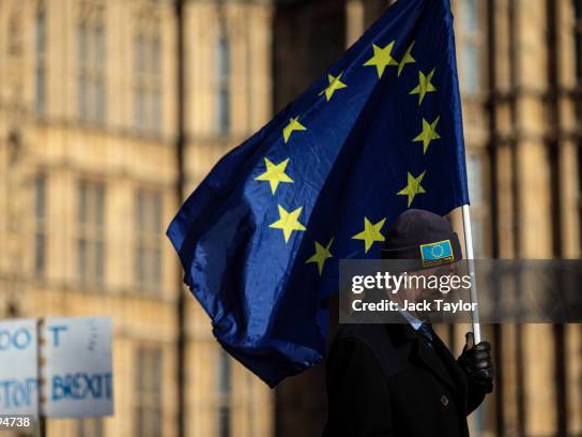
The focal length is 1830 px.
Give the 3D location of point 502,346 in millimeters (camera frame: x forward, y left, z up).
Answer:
(25142, -2903, -1757)

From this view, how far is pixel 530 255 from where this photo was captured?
82.8 feet

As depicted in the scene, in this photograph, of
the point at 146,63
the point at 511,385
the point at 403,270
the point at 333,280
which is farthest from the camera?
the point at 146,63

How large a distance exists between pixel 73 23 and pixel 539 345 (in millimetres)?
9029

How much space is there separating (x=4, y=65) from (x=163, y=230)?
155 inches

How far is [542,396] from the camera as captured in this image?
81.1ft

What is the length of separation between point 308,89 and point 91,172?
19.8 metres

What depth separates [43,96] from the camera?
27.8 meters

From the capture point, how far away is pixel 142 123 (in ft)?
95.3

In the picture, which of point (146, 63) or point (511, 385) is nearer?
point (511, 385)

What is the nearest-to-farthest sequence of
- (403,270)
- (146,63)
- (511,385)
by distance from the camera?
(403,270) → (511,385) → (146,63)

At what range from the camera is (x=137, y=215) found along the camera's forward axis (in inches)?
1134

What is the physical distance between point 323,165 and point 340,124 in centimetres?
23

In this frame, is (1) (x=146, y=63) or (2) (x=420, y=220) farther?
(1) (x=146, y=63)

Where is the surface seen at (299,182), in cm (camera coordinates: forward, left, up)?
(848, -4, 17)

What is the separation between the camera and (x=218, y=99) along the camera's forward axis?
96.9 feet

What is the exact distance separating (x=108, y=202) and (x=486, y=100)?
6354 millimetres

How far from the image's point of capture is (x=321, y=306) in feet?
26.1

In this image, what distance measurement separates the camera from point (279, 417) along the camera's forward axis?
28.7 m

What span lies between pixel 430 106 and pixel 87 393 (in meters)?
6.12

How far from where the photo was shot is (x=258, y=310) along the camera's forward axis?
780cm

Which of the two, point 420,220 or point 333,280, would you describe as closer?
point 420,220

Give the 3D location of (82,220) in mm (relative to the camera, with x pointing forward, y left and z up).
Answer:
(28154, 3206, -25)
